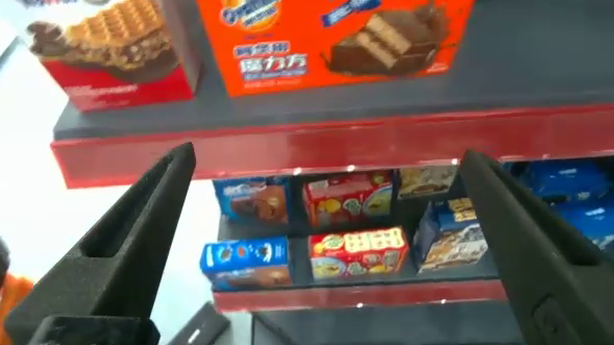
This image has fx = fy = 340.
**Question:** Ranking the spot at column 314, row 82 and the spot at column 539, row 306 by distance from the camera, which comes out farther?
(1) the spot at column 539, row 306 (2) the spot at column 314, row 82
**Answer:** (2)

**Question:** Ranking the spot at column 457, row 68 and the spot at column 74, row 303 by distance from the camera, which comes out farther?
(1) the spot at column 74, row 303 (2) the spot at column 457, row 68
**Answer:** (2)

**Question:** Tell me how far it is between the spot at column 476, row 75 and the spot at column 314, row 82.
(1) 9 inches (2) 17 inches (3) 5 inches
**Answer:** (3)

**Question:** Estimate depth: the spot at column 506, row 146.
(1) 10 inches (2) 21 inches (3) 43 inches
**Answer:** (1)

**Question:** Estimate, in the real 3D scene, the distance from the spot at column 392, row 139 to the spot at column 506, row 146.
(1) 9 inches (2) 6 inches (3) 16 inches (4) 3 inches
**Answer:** (4)

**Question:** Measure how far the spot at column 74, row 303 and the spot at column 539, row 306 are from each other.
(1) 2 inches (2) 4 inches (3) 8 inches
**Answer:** (2)

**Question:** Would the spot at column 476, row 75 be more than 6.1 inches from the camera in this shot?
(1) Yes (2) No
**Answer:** (1)

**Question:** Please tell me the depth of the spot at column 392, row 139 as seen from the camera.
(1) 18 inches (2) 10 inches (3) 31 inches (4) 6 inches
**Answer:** (2)

